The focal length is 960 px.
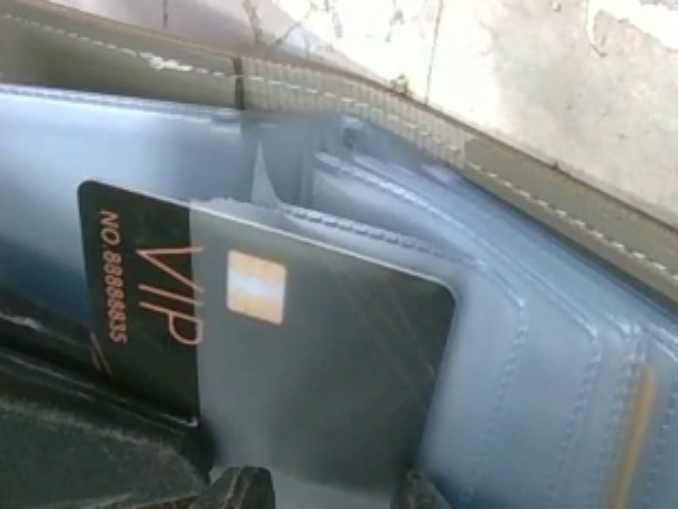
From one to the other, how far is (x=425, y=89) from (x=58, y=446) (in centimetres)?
7.9

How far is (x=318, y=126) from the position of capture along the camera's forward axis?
138mm

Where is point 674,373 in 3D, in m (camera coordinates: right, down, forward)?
(0.036, 0.013, 0.101)

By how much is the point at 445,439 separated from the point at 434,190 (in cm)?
3.4

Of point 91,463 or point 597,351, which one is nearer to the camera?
point 597,351

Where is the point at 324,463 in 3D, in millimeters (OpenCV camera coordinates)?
(-2, 32, 145)

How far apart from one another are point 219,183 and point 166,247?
1.2cm

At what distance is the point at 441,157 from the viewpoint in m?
0.13

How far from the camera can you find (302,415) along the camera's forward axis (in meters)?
0.14

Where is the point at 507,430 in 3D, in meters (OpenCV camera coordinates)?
(0.022, 0.023, 0.120)

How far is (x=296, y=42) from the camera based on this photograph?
0.15m

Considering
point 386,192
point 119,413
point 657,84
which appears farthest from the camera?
point 119,413

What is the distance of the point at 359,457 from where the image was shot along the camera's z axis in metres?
0.14

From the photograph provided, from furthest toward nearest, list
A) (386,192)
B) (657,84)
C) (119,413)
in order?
(119,413)
(386,192)
(657,84)

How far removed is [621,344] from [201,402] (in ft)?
0.23

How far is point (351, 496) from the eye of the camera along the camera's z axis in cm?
14.7

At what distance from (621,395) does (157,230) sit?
0.221 ft

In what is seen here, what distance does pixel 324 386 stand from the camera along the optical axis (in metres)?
0.14

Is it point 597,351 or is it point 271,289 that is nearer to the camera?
point 597,351

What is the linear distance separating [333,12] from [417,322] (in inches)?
1.93

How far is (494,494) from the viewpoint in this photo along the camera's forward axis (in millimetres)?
125

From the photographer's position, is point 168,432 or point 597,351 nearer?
point 597,351

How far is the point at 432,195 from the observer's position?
0.13m
